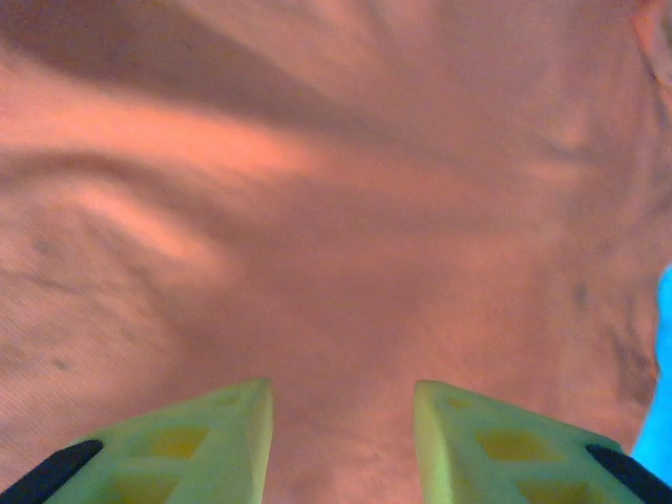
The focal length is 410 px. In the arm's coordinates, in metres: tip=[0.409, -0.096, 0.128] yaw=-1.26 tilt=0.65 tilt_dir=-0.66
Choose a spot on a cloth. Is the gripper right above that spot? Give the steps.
Cloth: pixel (343, 200)
Going straight down, the gripper lands at: (211, 297)
Offset right in the picture ≈ 0.072 m
Offset up in the picture ≈ 0.045 m
Picture right, in the arm's axes = (cos(yaw), sin(yaw)) = (cos(-1.26), sin(-1.26)) = (0.306, -0.952)
Picture up, in the arm's axes = (-sin(yaw), cos(yaw)) = (0.952, 0.306)
Move = offset right * picture right + offset up * picture up = 0.072 * (0.306, -0.952) + 0.045 * (0.952, 0.306) = (0.065, -0.055) m
Target = tip + move = (0.409, -0.096) + (0.065, -0.055) = (0.474, -0.151) m
Distance to move = sqrt(0.065^2 + (-0.055)^2) = 0.085 m
Lined up (within 0.02 m)? 0.085 >= 0.02, so no
